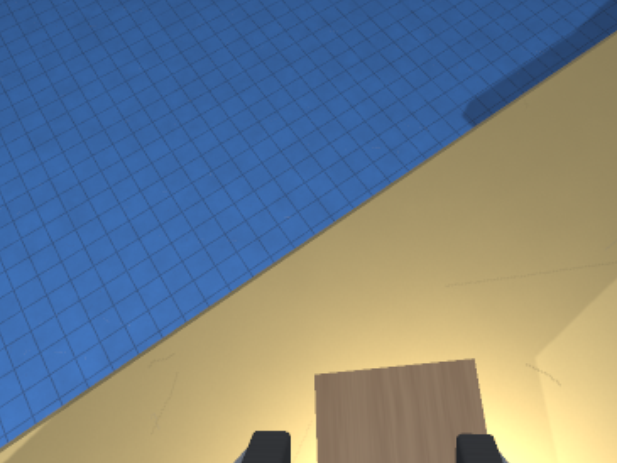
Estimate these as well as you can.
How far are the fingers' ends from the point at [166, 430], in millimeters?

76 mm

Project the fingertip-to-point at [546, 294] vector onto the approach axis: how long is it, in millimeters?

64 mm

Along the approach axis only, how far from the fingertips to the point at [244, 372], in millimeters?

53 mm

